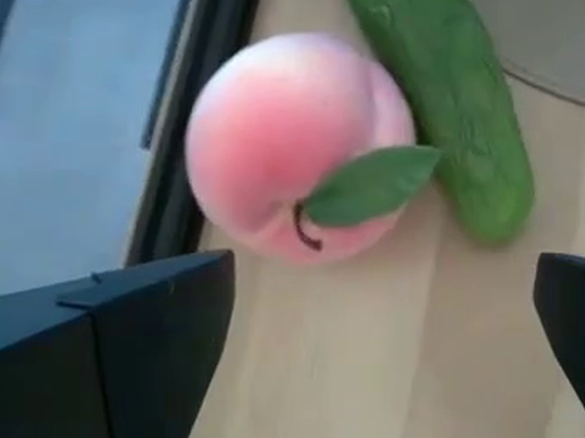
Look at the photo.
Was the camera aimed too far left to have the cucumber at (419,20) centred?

yes

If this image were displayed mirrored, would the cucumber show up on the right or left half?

left

